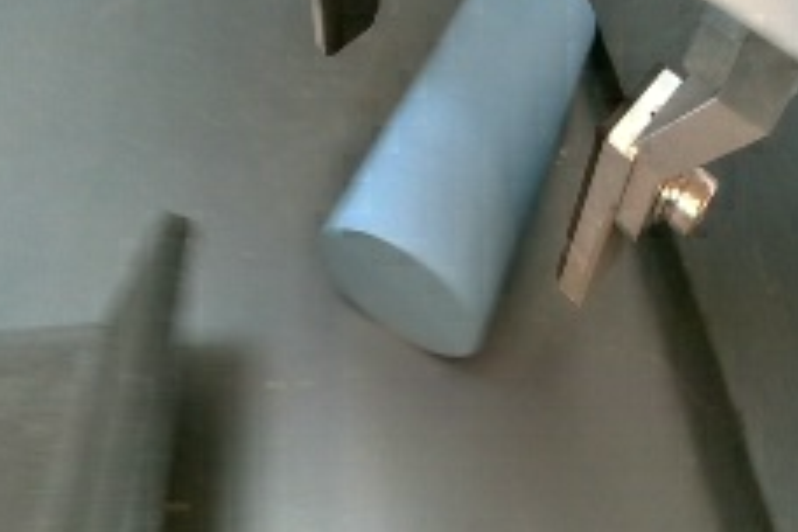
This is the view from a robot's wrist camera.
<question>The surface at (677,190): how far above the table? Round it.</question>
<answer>5 centimeters</answer>
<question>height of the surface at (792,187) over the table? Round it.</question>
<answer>3 centimeters</answer>
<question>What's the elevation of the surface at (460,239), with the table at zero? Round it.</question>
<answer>3 centimeters</answer>
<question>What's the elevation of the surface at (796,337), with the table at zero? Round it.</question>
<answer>2 centimeters</answer>
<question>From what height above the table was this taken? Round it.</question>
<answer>12 centimeters</answer>
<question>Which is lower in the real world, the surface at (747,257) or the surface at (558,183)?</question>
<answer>the surface at (558,183)</answer>
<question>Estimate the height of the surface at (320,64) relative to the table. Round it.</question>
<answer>0 centimeters</answer>
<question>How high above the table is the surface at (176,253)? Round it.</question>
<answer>4 centimeters</answer>
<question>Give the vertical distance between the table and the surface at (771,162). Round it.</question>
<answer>3 centimeters</answer>
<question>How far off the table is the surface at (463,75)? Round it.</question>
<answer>3 centimeters</answer>
